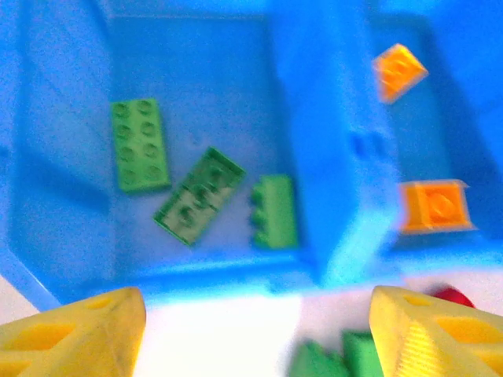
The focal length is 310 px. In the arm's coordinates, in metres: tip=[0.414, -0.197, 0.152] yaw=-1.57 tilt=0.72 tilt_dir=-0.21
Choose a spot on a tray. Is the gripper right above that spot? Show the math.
Tray: pixel (331, 157)
Going straight down, the gripper lands at: (231, 288)
Gap right in the picture: about 0.044 m
Gap up in the picture: about 0.062 m
Picture right, in the arm's axes = (cos(yaw), sin(yaw)) = (cos(-1.57), sin(-1.57)) = (0.001, -1.000)
Picture up, in the arm's axes = (-sin(yaw), cos(yaw)) = (1.000, 0.001)
Move = gap right * picture right + gap up * picture up = 0.044 * (0.001, -1.000) + 0.062 * (1.000, 0.001) = (0.062, -0.044) m
Goal = tip + move = (0.414, -0.197) + (0.062, -0.044) = (0.476, -0.241) m
Length of the move = sqrt(0.062^2 + (-0.044)^2) = 0.076 m
Lined up (within 0.02 m)? 0.076 >= 0.02, so no
